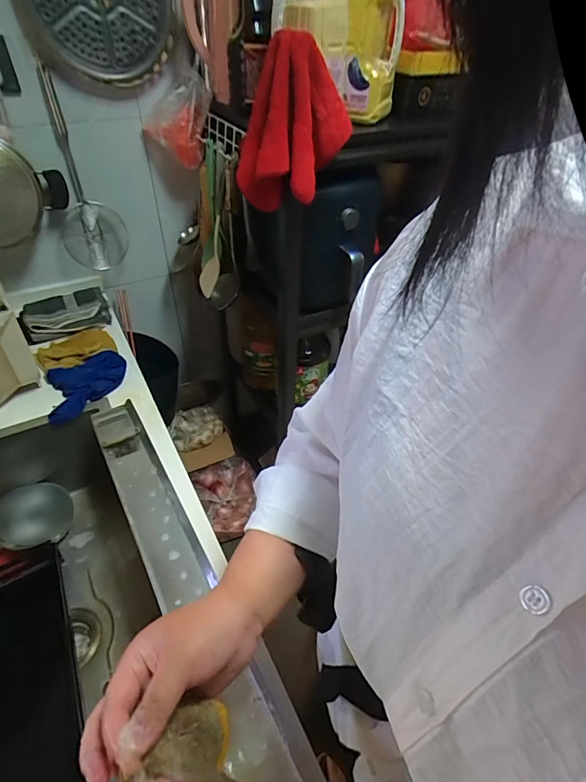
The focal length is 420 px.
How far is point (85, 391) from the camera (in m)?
0.865
